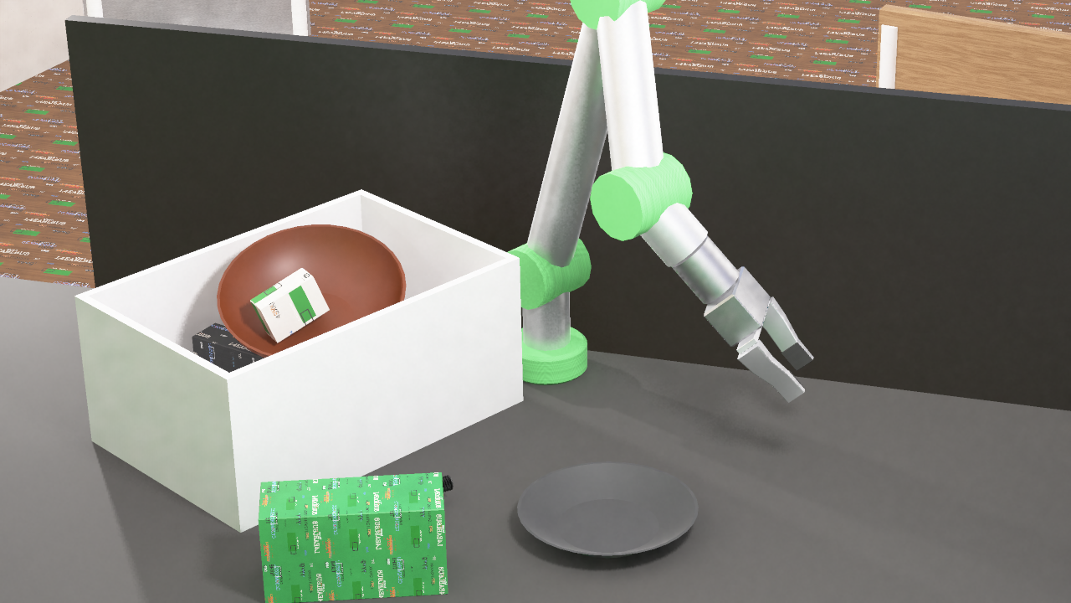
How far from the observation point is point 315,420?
2327mm

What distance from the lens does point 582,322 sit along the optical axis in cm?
295.3

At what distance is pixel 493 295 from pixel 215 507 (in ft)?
1.204

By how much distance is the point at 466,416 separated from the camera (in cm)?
248.0

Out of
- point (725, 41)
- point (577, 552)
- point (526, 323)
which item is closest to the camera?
point (577, 552)

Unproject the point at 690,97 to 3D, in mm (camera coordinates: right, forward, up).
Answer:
(184, 2776, 241)

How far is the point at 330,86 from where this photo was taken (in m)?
2.918

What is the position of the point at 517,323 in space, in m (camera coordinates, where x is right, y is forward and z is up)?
(-0.019, 2.491, -0.024)

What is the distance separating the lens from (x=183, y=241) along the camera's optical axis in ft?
10.119

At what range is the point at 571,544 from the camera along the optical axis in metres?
2.264

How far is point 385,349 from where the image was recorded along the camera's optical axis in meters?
2.365

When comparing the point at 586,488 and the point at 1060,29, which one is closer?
the point at 586,488

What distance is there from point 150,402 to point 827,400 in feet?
2.361

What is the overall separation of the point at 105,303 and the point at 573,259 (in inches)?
19.69

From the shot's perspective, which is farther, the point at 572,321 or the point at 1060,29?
the point at 1060,29

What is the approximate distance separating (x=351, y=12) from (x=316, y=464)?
4.286 metres

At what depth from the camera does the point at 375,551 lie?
7.123 ft

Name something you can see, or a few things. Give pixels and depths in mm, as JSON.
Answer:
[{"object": "bowl", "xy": [335, 269], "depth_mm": 2499}]
